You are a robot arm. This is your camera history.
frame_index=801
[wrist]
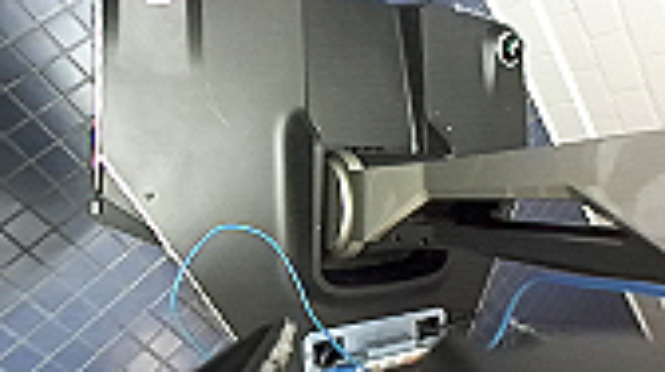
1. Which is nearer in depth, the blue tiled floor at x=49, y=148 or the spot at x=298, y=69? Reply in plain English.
The spot at x=298, y=69 is nearer the lens.
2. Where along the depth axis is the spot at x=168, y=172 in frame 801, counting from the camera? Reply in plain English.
Its depth is about 377 millimetres.
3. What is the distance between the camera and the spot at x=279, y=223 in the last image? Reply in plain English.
423 millimetres from the camera.
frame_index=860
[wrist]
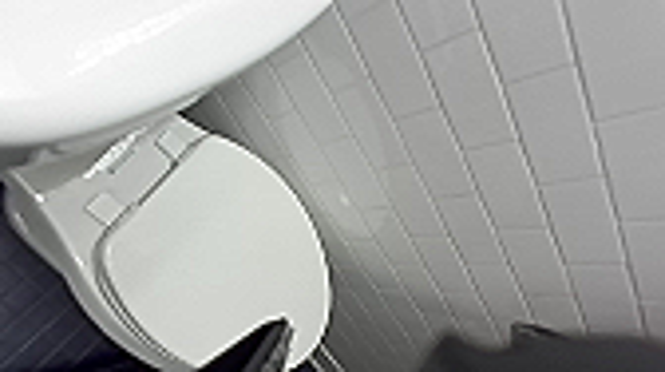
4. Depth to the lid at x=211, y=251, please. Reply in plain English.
I'd estimate 562 millimetres.
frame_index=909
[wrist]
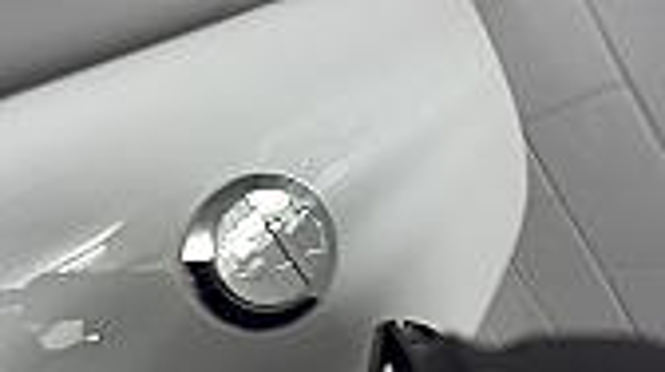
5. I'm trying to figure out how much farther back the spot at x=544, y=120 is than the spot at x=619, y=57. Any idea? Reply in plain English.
My estimate is 50 millimetres.
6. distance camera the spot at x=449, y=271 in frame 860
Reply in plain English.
Looks like 674 millimetres.
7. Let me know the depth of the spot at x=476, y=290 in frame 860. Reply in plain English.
Somewhere near 674 millimetres.
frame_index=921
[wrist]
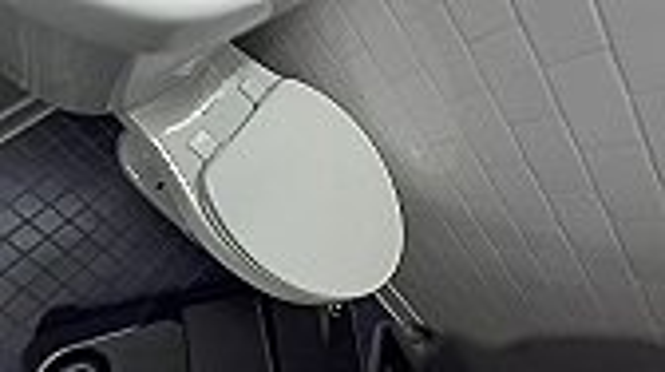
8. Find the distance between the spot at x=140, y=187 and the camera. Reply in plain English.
About 891 millimetres from the camera.
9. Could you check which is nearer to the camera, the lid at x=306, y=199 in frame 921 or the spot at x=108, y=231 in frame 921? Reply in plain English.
The lid at x=306, y=199 in frame 921, by the look of it.
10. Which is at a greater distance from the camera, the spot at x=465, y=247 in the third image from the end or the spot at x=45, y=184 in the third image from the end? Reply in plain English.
Looks like the spot at x=465, y=247 in the third image from the end.
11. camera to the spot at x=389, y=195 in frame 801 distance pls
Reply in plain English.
Estimated at 322 millimetres.
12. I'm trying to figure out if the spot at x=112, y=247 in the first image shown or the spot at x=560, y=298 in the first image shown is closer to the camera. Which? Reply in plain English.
That would be the spot at x=112, y=247 in the first image shown.
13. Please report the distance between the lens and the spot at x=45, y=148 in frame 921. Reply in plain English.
Estimated at 808 millimetres.
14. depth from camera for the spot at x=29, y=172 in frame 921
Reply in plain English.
About 786 millimetres from the camera.
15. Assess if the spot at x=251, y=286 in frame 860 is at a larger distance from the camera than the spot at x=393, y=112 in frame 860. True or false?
true
